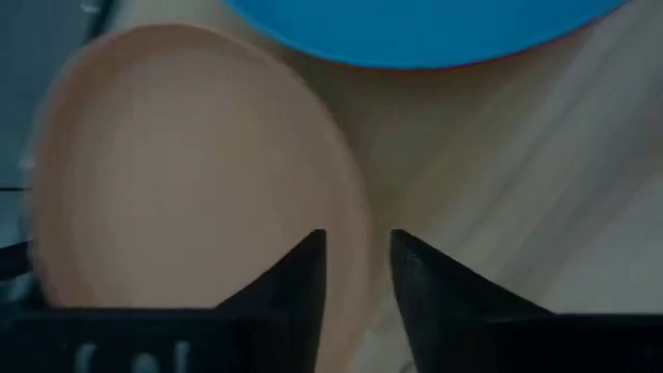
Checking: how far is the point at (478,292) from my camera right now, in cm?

6.5 centimeters

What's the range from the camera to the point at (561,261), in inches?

6.8 inches

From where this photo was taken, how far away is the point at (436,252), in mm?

87 millimeters

